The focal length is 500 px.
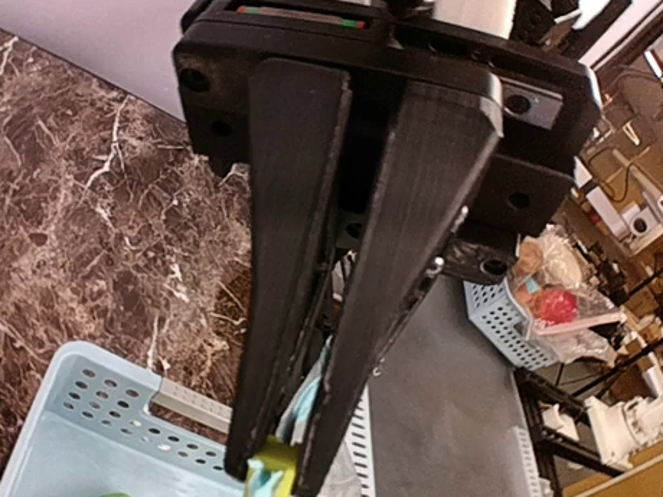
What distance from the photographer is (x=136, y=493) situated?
0.290m

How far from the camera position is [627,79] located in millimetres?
656

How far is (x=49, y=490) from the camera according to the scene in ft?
0.822

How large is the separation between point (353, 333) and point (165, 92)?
0.657 metres

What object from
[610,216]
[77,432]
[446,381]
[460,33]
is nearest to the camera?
[460,33]

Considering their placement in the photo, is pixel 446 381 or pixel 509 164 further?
pixel 446 381

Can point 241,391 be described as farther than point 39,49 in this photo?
No

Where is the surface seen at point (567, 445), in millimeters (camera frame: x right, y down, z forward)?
(424, 335, 758)

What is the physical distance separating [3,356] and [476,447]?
56.4 cm

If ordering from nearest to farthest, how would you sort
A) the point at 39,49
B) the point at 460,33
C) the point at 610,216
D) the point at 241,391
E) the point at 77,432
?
the point at 241,391 → the point at 460,33 → the point at 77,432 → the point at 39,49 → the point at 610,216

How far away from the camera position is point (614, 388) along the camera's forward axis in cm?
361.0

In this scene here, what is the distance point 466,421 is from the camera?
2.044 feet

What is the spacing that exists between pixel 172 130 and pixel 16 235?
28.3cm

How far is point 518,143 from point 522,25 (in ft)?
0.377

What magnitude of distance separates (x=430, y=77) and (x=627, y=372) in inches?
183.61

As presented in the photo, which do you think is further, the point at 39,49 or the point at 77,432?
the point at 39,49

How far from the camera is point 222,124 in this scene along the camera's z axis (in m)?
0.127

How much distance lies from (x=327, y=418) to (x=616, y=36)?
78.2 centimetres

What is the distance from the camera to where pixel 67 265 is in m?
0.371

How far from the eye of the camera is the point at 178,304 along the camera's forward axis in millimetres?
429

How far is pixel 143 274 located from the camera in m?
0.424

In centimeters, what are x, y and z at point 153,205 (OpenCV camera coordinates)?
(-18.2, -4.6, 48.6)

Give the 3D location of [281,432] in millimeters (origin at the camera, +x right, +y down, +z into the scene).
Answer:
(-9, 35, 89)
